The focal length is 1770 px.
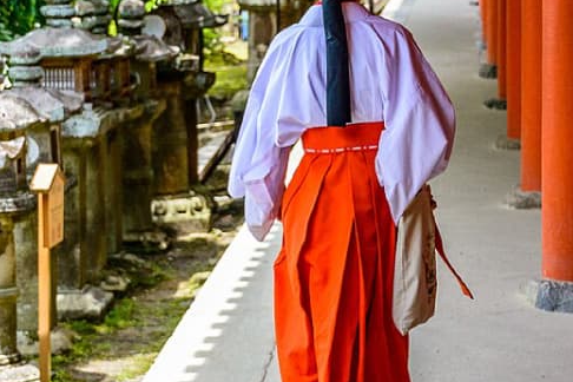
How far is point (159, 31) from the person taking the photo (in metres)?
15.4

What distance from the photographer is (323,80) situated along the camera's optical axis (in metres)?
5.08

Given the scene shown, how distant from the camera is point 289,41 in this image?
5.13m

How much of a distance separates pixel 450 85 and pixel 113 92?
6050 millimetres

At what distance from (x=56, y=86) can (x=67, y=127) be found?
29 cm

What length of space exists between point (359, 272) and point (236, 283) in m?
4.19

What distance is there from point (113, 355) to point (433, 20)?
53.1ft

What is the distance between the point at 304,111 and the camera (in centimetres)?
507

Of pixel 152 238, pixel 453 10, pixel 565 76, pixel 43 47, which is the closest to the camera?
pixel 565 76

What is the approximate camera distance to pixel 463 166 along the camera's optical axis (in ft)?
41.7

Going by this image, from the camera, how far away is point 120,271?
13.4m

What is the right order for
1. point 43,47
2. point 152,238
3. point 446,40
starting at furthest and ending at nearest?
point 446,40
point 152,238
point 43,47

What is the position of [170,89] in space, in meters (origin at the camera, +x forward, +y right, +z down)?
(15.58, -1.02, -0.90)

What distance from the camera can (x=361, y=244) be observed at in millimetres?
5069

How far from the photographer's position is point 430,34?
24.2 m

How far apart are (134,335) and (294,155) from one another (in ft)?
22.6

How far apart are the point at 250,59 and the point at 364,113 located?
48.0 feet

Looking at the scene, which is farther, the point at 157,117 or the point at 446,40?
the point at 446,40

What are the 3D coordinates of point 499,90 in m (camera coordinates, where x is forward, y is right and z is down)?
(16.83, 2.03, -0.96)

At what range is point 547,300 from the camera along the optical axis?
7.97 metres

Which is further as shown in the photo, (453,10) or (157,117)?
(453,10)

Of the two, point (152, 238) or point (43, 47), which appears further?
point (152, 238)

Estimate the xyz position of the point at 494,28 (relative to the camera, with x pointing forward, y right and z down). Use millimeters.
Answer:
(18556, 2186, -1703)
